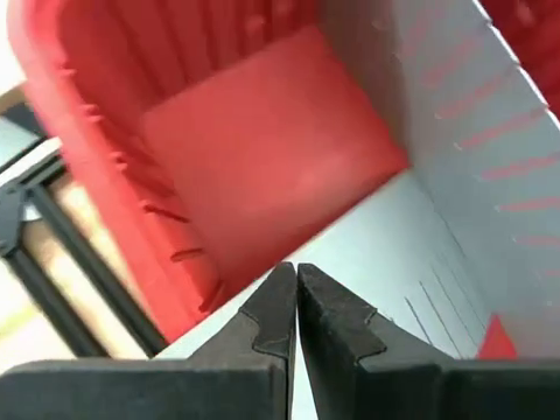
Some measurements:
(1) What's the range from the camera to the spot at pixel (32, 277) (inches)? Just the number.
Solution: 15
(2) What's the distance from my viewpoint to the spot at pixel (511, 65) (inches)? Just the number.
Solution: 10
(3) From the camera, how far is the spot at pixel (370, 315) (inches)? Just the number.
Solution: 3
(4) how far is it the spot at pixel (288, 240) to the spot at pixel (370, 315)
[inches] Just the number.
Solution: 13
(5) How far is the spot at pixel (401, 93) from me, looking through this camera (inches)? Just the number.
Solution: 14
